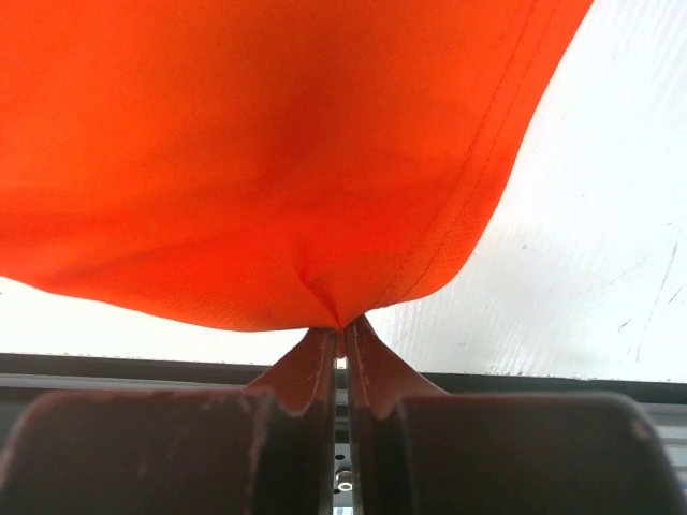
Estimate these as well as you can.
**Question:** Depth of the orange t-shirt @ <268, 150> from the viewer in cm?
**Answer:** Relative to the camera, the orange t-shirt @ <268, 150> sits at a depth of 14.9 cm.

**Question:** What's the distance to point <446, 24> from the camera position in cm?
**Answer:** The estimated depth of point <446, 24> from the camera is 12.9 cm.

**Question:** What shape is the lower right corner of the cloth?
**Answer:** It is rounded, curving smoothly from the side edge into the bottom edge.

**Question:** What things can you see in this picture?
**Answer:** Orange fabric, dark gripper jaws, a scuffed white surface, and a metal rail.

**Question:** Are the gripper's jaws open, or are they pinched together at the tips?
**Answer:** They are pinched together at the tips.

